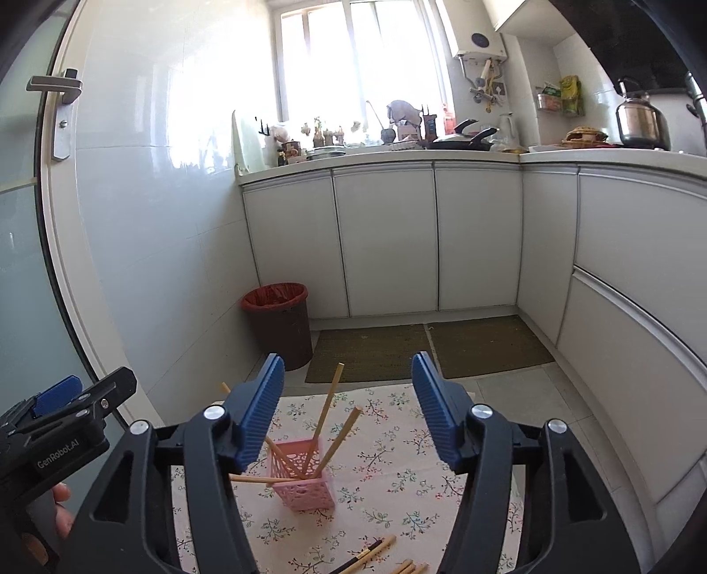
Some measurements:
> At what distance from the camera does the surface at (148, 357) appear (inches)?
approximately 20.8 inches
> At what distance from the camera does the surface at (229, 363) appear (inches)?
approximately 35.9 inches
> At what distance from the camera does the surface at (332, 247) appear (inches)?
approximately 43.7 inches
> At what distance from the camera does the surface at (384, 488) appear (inches)?
approximately 12.9 inches
